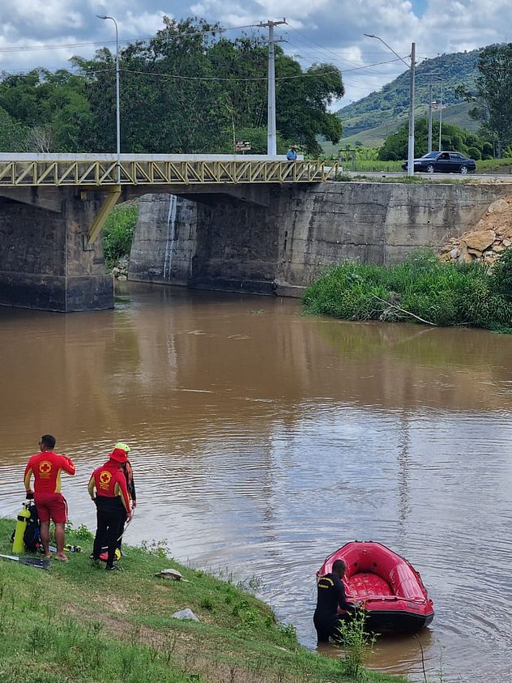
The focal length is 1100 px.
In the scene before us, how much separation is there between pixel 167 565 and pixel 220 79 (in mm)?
59559

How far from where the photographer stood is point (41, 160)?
3811cm

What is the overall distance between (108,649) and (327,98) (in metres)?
68.0

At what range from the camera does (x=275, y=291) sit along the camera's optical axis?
1873 inches

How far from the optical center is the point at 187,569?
13674 millimetres

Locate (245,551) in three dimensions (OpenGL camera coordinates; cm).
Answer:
(-14, -295, -1548)

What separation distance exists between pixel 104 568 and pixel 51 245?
29.6m

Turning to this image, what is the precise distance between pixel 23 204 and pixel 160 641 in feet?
109

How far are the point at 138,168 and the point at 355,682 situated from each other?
3301 cm

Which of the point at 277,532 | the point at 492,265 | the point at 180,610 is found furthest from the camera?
the point at 492,265

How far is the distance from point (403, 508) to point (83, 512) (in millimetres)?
5055

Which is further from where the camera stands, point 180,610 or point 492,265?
point 492,265

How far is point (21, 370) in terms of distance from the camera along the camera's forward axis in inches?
1191

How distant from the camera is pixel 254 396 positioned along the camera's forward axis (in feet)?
88.4

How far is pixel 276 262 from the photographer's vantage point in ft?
157

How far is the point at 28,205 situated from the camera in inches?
1599

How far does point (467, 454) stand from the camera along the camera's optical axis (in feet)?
69.5

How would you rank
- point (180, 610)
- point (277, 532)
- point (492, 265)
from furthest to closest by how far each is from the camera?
point (492, 265)
point (277, 532)
point (180, 610)

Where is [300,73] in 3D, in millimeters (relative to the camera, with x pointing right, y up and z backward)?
(3003, 18235, -74519)

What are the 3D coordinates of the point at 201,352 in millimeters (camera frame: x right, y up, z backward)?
(-1657, -343, -33272)

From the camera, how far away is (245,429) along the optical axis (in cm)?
2335

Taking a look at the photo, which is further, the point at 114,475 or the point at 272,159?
the point at 272,159

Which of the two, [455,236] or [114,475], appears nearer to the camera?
[114,475]
